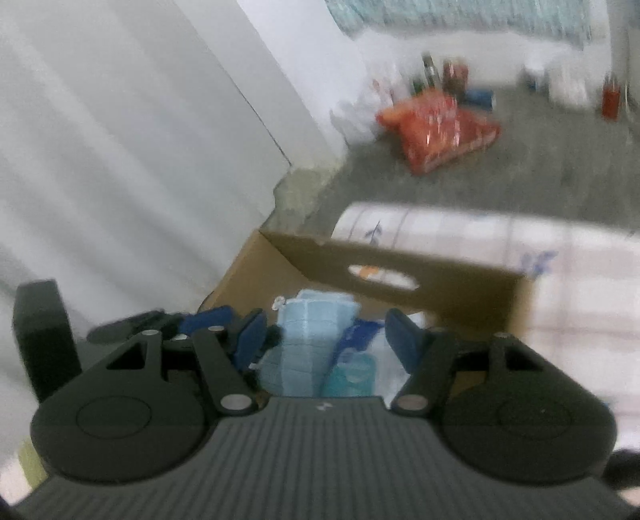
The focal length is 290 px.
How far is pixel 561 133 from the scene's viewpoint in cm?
80.2

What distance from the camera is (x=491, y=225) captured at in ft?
1.093

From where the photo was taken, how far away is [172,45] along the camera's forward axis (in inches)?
34.19

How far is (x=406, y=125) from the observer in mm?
1020

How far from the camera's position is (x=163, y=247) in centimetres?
97.2

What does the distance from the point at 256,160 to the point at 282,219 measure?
0.969ft

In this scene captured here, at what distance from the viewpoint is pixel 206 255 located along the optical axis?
111.1 cm

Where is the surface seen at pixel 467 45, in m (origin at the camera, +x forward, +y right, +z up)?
(1.059, 0.681, 0.931)

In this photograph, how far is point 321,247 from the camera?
302 mm

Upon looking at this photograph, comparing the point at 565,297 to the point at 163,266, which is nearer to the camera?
the point at 565,297

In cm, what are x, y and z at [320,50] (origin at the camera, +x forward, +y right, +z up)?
(113.3, -0.1, 85.9)

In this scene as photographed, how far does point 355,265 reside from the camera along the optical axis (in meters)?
0.302

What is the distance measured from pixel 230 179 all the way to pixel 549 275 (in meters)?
1.138

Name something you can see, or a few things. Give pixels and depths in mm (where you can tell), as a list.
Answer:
- cloth (308, 340)
- checked sheet (520, 236): 302 mm
- box (460, 284): 232 mm

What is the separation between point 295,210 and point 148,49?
89.2cm

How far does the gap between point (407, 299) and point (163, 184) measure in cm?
95.2

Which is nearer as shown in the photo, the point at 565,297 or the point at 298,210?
the point at 565,297

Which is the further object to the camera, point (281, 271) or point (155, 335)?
point (281, 271)
